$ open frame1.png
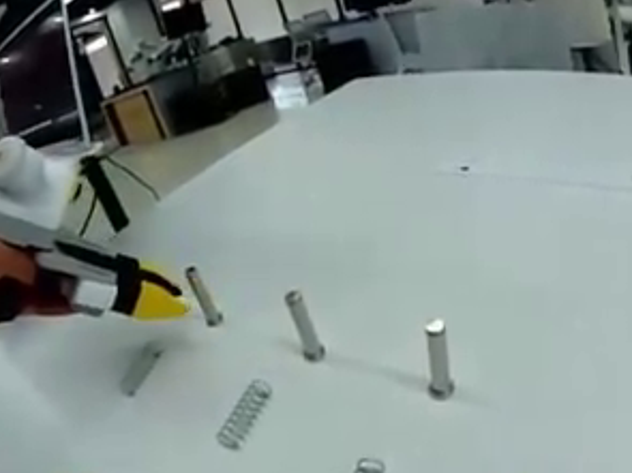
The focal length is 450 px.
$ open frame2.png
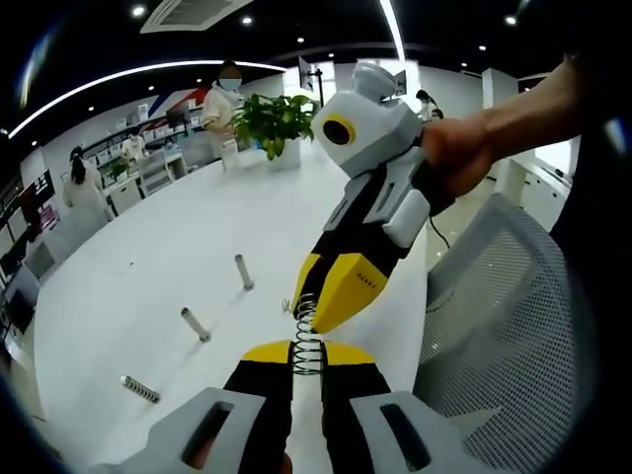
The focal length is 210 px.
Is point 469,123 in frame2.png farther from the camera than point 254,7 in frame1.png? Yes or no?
no
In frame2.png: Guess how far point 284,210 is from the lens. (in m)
0.5 meters
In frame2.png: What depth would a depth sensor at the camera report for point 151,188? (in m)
2.2 meters
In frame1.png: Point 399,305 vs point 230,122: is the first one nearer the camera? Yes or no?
yes
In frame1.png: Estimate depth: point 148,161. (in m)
4.3 meters
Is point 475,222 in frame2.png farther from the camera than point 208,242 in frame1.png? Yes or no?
no
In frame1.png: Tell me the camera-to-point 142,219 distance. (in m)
0.7 meters
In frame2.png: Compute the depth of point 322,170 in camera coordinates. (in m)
0.8 meters
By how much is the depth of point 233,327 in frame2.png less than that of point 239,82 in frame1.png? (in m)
4.9 meters
